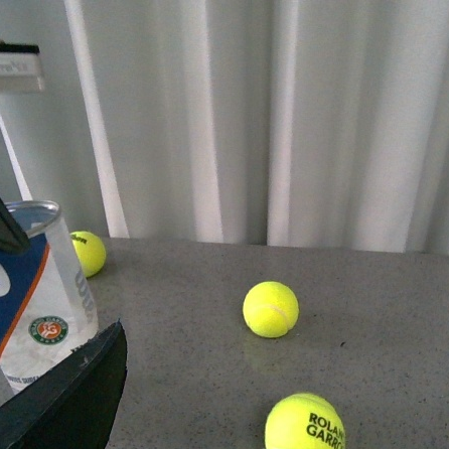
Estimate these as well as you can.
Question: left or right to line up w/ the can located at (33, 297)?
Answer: left

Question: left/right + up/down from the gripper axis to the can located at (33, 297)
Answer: left: 0.170 m and down: 0.109 m

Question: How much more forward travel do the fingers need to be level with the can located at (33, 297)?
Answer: roughly 0.158 m

